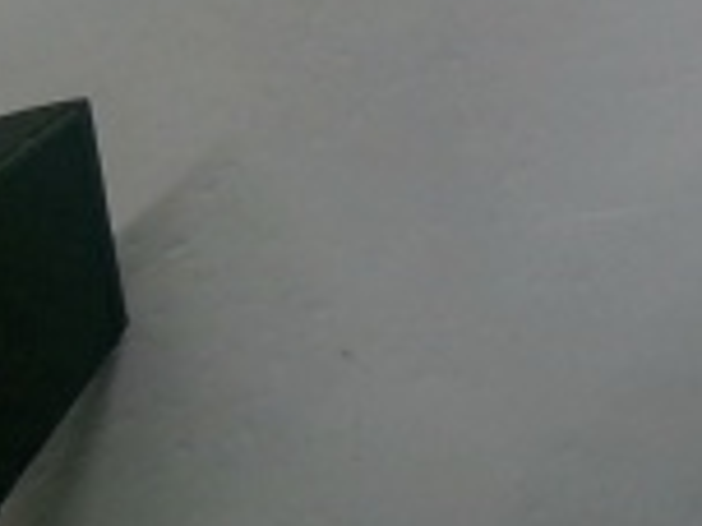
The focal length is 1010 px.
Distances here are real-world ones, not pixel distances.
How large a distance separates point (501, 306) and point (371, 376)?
1.4 centimetres

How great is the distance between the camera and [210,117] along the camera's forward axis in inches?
4.26

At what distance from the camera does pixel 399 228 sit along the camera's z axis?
0.331ft

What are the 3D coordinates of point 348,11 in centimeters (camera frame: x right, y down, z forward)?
(0.0, -2.8, 11.0)

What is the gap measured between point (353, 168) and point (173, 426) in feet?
0.098

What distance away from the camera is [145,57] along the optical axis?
112 mm

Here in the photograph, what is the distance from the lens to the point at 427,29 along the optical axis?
0.108 metres

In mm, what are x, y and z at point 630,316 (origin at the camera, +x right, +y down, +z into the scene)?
(27, 5, 94)

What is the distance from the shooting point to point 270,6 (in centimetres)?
11.1

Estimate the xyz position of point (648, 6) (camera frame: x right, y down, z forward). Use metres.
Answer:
(0.032, -0.028, 0.104)

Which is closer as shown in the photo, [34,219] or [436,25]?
[34,219]

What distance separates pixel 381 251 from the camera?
0.100m

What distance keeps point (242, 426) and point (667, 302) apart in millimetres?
41

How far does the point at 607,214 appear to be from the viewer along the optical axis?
98 mm

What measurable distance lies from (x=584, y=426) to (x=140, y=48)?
0.062 m

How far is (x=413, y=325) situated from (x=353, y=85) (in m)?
0.027

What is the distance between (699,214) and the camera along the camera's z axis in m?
0.096

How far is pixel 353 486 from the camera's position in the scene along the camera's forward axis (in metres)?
0.094

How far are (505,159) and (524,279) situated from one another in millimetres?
13

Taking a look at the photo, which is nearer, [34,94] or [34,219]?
[34,219]

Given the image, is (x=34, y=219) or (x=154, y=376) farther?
(x=154, y=376)
